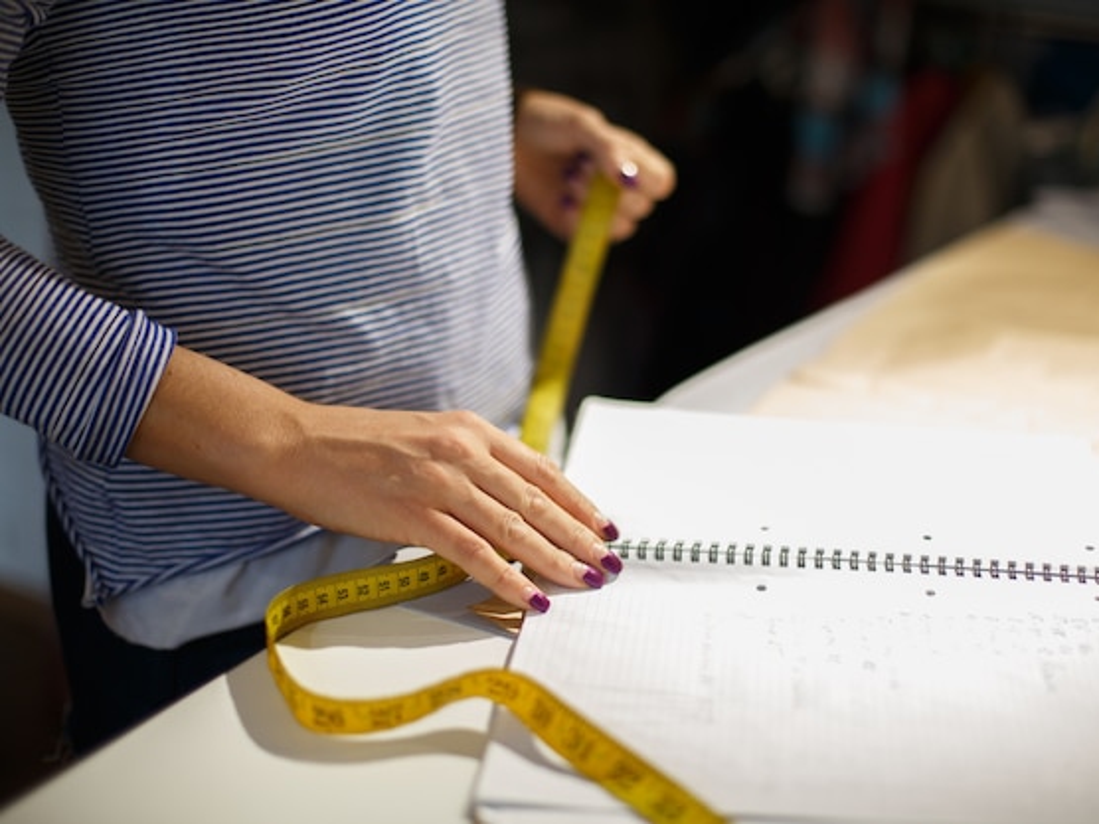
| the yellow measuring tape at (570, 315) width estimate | 0.024 m |
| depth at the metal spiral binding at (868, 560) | 0.908 m |
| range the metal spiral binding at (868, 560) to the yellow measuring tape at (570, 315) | 0.360 m |
